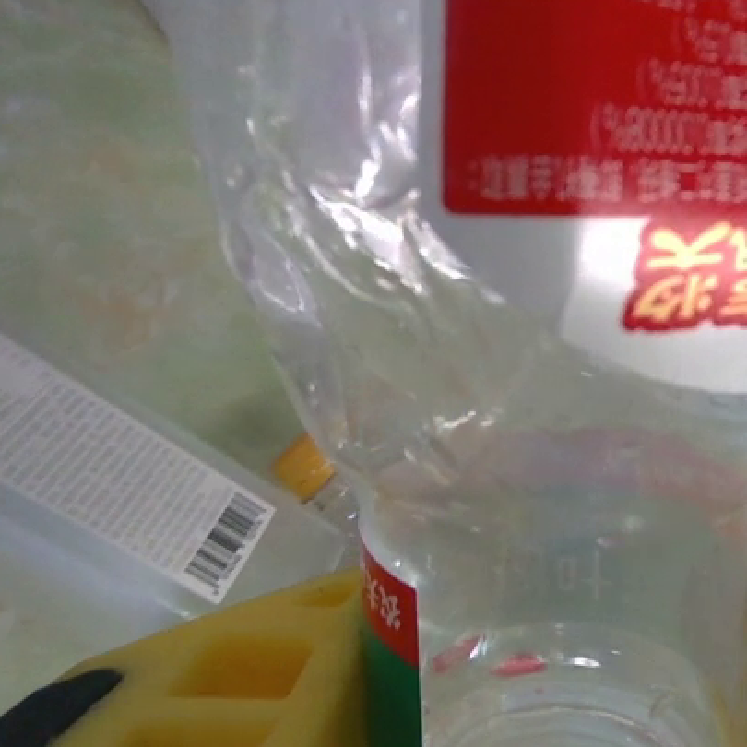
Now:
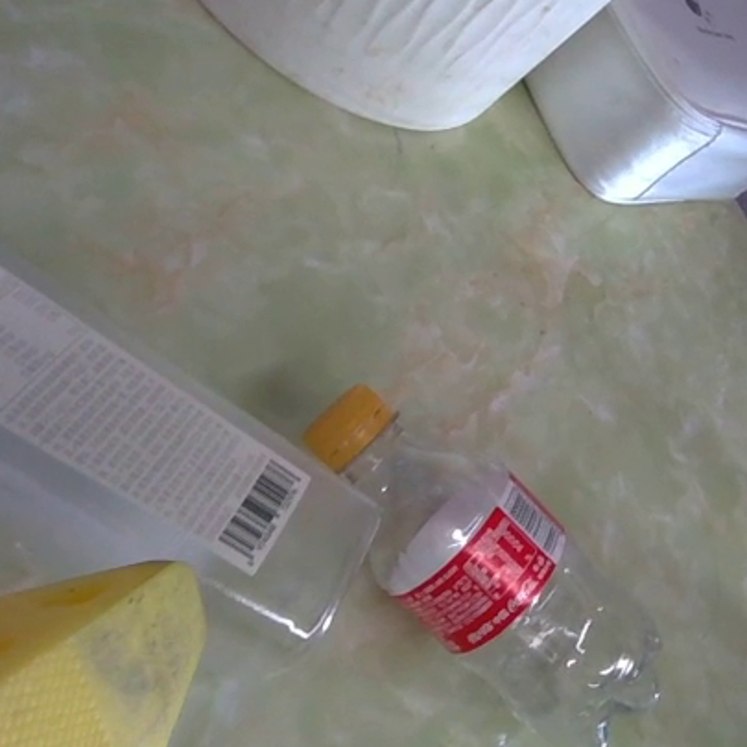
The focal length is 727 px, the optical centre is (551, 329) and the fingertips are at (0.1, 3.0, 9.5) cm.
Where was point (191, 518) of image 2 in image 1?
[159, 551]
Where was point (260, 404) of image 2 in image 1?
[230, 436]
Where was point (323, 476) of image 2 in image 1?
[288, 507]
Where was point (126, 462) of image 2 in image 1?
[95, 498]
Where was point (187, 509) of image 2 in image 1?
[154, 542]
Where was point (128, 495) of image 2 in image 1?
[97, 531]
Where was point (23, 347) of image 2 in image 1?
out of view
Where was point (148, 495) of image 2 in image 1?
[117, 530]
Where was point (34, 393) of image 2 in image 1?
[6, 438]
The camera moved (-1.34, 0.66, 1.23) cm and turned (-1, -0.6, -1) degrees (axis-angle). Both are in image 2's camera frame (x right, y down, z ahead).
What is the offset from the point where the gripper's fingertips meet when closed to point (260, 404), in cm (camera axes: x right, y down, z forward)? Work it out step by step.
In image 1: (230, 436)
Lens distortion: small, but the shift is too small to rely on once the turn is undone
Depth ≈ 27.3 cm
Right of the camera = (x − centre x) × depth / focal length = (260 − 551) × 27.3 / 727 = -10.9 cm
Down from the camera = (y − centre y) × depth / focal length = (404 − 329) × 27.3 / 727 = 2.8 cm
From the fingertips = (right, down, depth) − fingertips = (-10.9, 2.8, 27.3) − (0.1, 3.0, 9.5) = (-11.0, -0.2, 17.8) cm
Would the fingertips close on that exact spot? no
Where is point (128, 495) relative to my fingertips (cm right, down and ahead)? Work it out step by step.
In image 1: (97, 531)
Lens distortion: small, but the shift is too small to rely on once the turn is undone
Depth ≈ 17.9 cm
Right of the camera = (x − centre x) × depth / focal length = (128 − 551) × 17.9 / 727 = -10.4 cm
Down from the camera = (y − centre y) × depth / focal length = (495 − 329) × 17.9 / 727 = 4.1 cm
From the fingertips = (right, down, depth) − fingertips = (-10.4, 4.1, 17.9) − (0.1, 3.0, 9.5) = (-10.5, 1.1, 8.4) cm
Would the fingertips close on that exact spot? no
